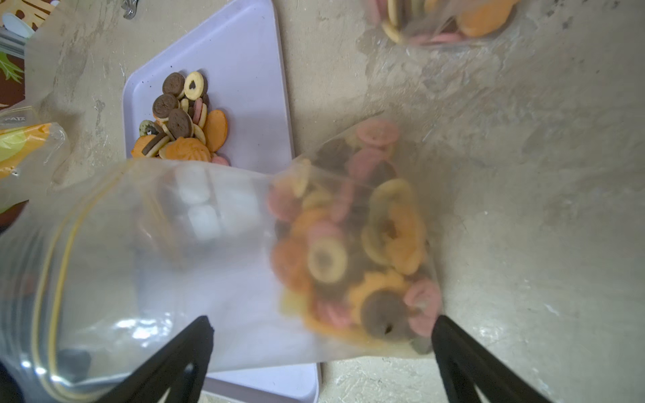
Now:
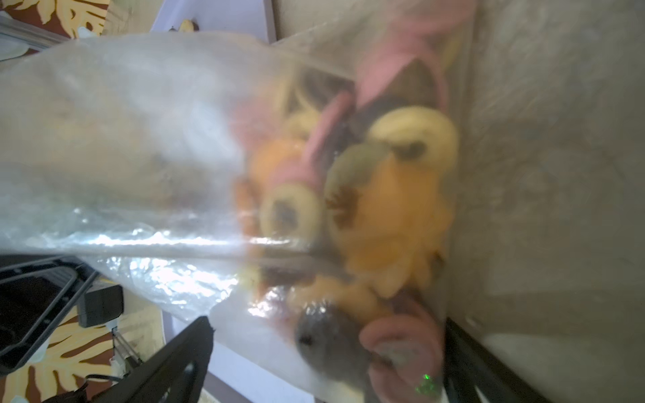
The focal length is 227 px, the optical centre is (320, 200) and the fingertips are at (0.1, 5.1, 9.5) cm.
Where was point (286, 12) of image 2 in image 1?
[297, 100]
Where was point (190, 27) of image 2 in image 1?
[202, 79]
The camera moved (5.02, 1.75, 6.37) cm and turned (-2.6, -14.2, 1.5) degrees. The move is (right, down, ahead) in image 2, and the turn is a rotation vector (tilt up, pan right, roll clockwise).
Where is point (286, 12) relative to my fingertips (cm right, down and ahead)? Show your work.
Match in image 1: (297, 100)
Lens distortion: small
With the camera's turn undone = (297, 100) rotated by (2.6, 14.2, -1.5) degrees = (351, 87)
Disparity in y = 87 − 12 = 75 px
Pixels from centre = 87 − 200 = -113 px
Depth = (focal length × move down − pixels from centre × move ahead) ÷ disparity = (227 × 1.75 − (-113) × 6.37) ÷ 75 = (397.25 − (-719.81)) ÷ 75 = 1117.06 ÷ 75 = 14.9 cm
Right of the camera ≈ -2.3 cm
Down from the camera ≈ -11.6 cm
From the fingertips = (right, down, depth) − fingertips = (-2.3, -11.6, 14.9) − (0.1, 5.1, 9.5) = (-2.4, -16.7, 5.4) cm
If I closed now, would that point be between the fingertips? no
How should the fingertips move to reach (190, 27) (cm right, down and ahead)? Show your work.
Match in image 1: (202, 79)
Lens distortion: small
With the camera's turn undone = (202, 79) rotated by (2.6, 14.2, -1.5) degrees = (262, 80)
Disparity in x = 262 − 190 = 72 px
Pixels from centre = 262 − 320 = -58 px
Depth = (focal length × move right − pixels from centre × move ahead) ÷ disparity = (227 × 5.02 − (-58) × 6.37) ÷ 72 = (1139.54 − (-369.46)) ÷ 72 = 1509 ÷ 72 = 21.0 cm
Right of the camera ≈ -12.1 cm
Down from the camera ≈ -15.1 cm
From the fingertips = (right, down, depth) − fingertips = (-12.1, -15.1, 21.0) − (0.1, 5.1, 9.5) = (-12.2, -20.2, 11.5) cm
If I closed now, would that point be between the fingertips? no
